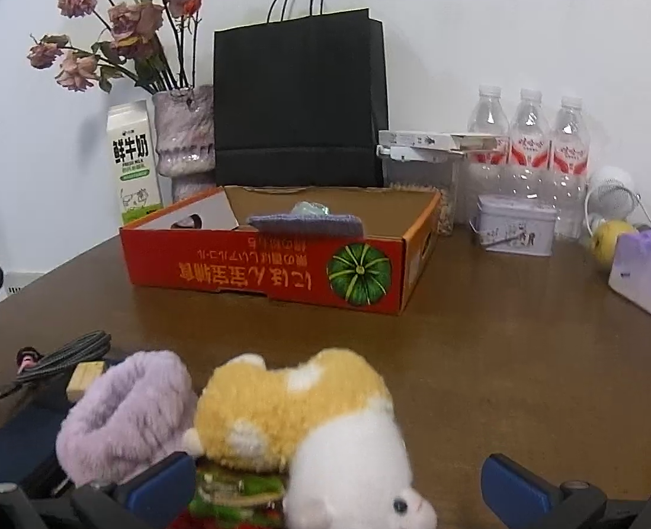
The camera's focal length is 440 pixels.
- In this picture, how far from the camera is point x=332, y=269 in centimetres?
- 39 cm
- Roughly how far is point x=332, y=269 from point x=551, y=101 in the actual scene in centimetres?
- 47 cm
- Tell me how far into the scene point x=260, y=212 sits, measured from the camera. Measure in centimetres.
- 66 cm
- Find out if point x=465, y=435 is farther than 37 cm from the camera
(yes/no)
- No
